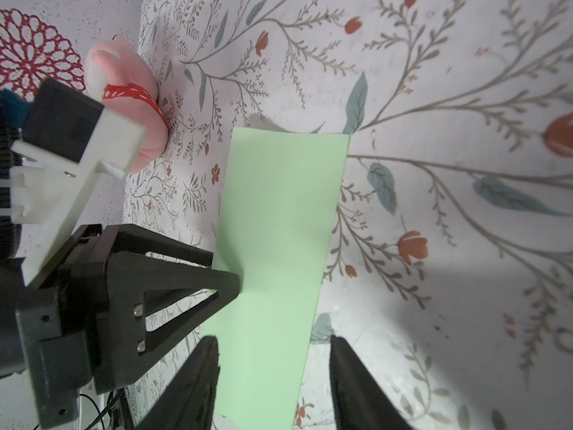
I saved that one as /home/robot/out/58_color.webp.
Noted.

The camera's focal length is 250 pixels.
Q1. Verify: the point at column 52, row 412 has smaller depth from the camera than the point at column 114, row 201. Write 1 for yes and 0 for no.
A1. 1

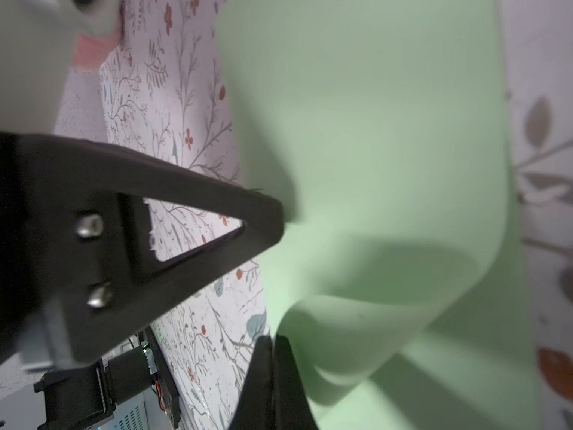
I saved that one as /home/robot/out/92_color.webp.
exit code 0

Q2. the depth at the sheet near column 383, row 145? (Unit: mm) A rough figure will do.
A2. 67 millimetres

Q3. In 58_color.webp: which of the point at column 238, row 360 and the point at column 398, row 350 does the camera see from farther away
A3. the point at column 238, row 360

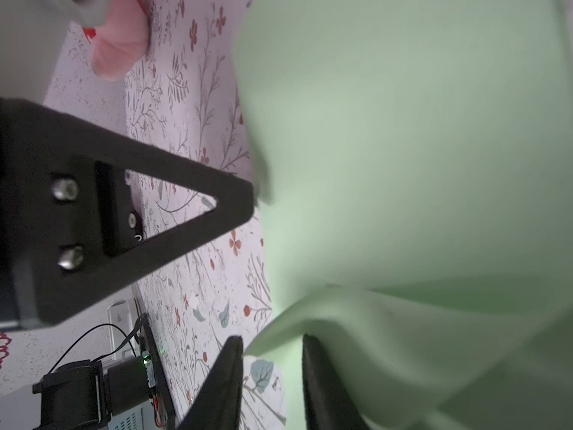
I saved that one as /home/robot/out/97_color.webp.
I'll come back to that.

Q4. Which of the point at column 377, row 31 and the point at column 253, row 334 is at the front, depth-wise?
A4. the point at column 377, row 31

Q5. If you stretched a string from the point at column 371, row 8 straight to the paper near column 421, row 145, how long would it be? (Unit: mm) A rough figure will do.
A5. 34 millimetres

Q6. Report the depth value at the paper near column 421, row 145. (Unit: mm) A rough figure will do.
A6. 58 millimetres

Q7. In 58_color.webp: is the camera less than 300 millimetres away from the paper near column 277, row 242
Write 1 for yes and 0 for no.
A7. 1

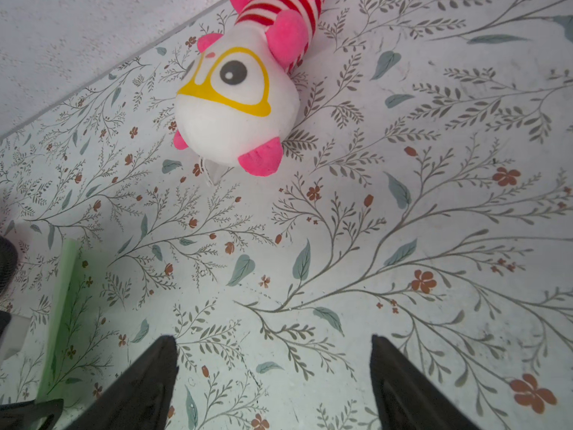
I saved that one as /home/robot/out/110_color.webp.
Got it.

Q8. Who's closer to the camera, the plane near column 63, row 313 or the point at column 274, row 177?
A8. the point at column 274, row 177

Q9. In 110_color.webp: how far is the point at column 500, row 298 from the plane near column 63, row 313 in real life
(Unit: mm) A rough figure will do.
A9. 450 millimetres

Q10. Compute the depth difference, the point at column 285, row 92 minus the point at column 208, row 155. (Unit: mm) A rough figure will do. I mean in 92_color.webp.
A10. -67 millimetres

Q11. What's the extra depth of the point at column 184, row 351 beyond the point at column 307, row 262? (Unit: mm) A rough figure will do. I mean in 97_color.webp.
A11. 164 millimetres

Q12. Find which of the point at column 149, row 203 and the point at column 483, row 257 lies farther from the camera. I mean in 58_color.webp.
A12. the point at column 149, row 203

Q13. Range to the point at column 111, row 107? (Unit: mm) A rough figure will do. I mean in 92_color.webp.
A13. 388 millimetres

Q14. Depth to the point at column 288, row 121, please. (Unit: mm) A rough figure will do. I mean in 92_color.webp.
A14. 93 millimetres

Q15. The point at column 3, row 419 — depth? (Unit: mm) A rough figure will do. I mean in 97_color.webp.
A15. 264 millimetres

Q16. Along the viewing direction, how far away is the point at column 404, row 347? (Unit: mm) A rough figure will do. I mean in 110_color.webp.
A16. 183 millimetres

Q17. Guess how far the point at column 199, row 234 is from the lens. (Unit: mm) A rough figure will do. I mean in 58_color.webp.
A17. 247 millimetres

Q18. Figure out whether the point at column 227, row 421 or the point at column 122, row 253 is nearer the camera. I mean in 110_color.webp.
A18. the point at column 227, row 421

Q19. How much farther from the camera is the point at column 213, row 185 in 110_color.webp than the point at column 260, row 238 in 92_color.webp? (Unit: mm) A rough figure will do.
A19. 178 millimetres

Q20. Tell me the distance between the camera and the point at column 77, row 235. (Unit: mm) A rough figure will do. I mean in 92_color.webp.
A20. 70 millimetres

